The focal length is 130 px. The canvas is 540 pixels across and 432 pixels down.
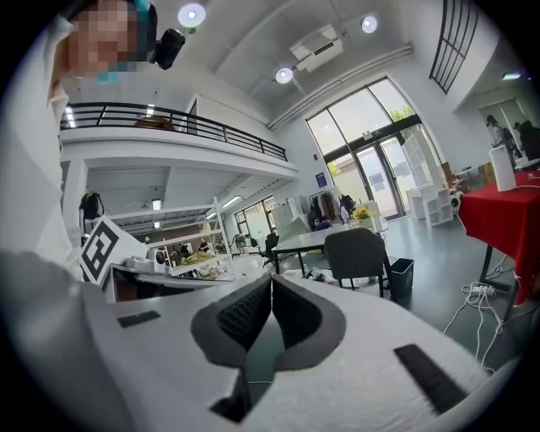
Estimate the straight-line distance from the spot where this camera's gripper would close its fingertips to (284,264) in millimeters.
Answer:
3604

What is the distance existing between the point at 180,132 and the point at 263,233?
16.554 feet

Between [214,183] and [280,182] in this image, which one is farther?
[280,182]

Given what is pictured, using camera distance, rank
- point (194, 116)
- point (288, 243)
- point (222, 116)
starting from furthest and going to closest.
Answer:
point (222, 116)
point (194, 116)
point (288, 243)

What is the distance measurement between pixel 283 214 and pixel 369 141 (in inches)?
151.64

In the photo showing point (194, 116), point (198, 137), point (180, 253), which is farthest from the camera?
point (180, 253)

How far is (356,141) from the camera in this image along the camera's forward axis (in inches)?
132.40

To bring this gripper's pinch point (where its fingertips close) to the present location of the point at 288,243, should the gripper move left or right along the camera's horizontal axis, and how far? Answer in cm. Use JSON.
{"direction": "right", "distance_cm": 21.8}

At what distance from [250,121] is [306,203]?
361.8 centimetres

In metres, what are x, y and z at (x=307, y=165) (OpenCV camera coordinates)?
(1.324, -1.651, 4.347)

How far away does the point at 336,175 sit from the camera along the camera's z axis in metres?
4.023

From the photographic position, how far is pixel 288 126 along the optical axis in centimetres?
464.2

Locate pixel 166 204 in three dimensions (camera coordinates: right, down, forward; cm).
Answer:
(-340.8, -22.9, 349.8)

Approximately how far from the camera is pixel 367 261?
72.7 cm

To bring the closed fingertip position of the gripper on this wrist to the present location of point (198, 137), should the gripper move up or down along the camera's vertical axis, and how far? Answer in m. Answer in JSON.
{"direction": "up", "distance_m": 1.397}

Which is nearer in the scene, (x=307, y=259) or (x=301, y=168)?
(x=307, y=259)

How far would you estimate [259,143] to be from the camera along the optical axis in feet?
12.294

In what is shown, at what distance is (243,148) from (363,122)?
155.13 inches

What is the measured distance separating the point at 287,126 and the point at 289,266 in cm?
514.9

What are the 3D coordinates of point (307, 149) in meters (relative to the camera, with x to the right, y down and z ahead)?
(1.339, -2.254, 4.283)

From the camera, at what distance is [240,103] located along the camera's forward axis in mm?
3662

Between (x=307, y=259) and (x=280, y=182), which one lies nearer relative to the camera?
(x=307, y=259)

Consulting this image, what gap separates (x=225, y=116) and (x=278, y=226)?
13.948 ft

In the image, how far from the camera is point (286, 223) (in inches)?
185.07

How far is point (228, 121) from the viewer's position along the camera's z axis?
325.4 centimetres

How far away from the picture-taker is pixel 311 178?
14.111 feet

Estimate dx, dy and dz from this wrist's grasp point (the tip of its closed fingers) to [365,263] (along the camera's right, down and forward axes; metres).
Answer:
(0.672, 0.312, 0.629)
